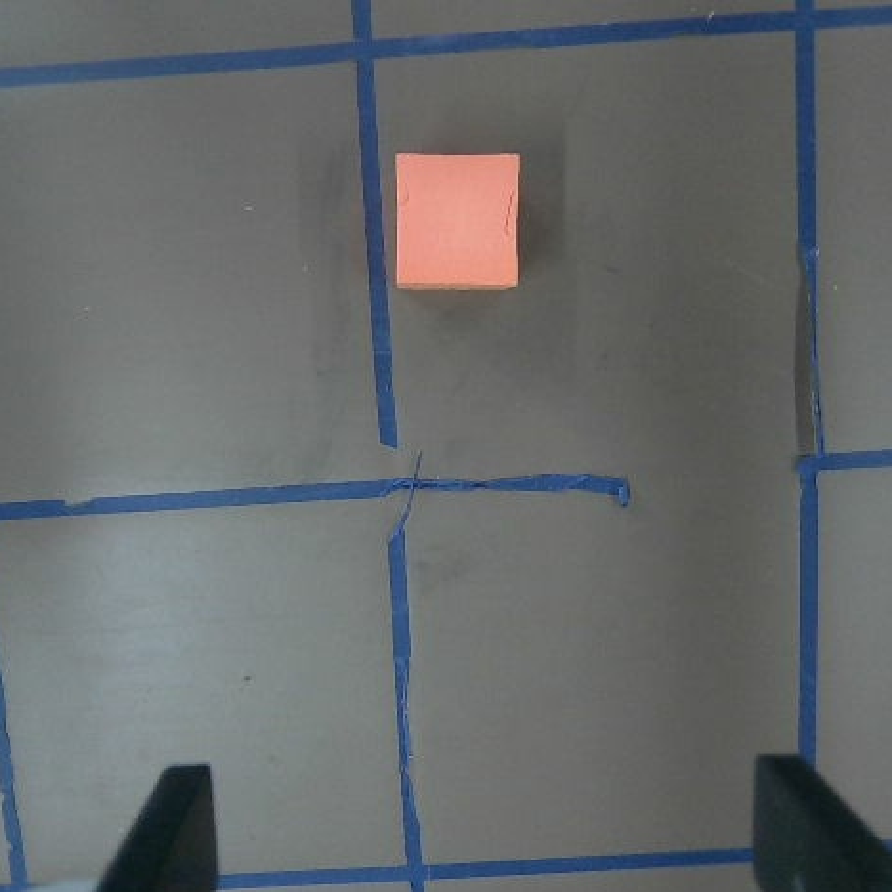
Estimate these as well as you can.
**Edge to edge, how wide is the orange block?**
About 5.7 centimetres, judging by the image.

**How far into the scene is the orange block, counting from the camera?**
Approximately 42.9 centimetres.

